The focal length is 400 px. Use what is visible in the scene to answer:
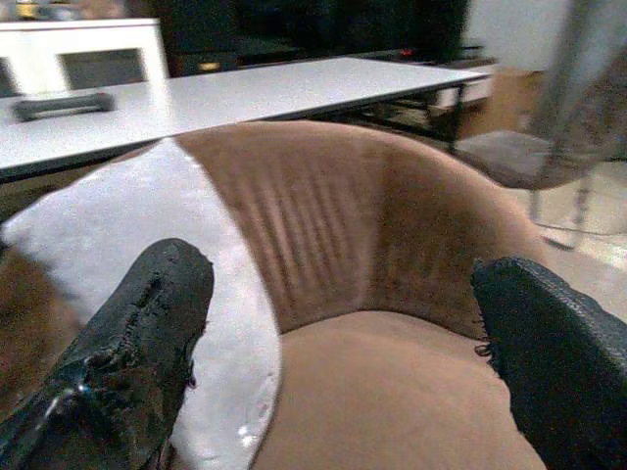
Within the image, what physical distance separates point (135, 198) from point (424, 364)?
20.08 inches

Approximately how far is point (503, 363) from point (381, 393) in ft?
1.828

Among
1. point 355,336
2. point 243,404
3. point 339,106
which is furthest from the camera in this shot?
point 339,106

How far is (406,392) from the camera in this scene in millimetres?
605

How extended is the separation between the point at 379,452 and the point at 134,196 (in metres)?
0.440

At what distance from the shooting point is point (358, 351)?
0.689 meters

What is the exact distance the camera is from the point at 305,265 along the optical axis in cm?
74.4

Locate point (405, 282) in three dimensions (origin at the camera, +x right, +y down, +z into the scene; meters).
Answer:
(0.176, 0.098, 0.774)

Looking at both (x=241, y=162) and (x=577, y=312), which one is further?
(x=241, y=162)

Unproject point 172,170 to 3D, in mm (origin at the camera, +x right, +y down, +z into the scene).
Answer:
(-177, -77, 499)

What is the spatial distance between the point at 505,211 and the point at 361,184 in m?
0.258

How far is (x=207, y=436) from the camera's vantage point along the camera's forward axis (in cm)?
45.3

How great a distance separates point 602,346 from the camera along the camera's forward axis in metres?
0.065

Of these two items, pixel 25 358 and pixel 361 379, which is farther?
pixel 361 379

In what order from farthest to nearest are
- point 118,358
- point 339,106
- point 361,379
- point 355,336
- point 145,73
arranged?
point 145,73 > point 339,106 > point 355,336 > point 361,379 > point 118,358

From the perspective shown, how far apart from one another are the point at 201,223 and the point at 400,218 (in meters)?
0.403

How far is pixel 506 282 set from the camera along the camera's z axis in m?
0.089

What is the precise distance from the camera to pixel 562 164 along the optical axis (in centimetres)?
125.1

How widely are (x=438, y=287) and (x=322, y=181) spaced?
11.53 inches

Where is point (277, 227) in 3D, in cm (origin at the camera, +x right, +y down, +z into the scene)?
(-6.6, -0.8, 72.5)

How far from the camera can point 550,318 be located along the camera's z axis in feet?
0.249

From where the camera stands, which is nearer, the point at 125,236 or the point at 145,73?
the point at 125,236

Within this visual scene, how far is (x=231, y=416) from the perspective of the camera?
470 mm
